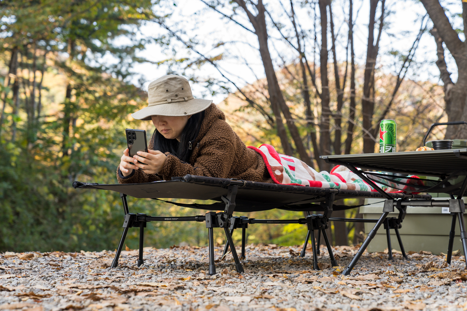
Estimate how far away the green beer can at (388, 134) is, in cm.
218.6
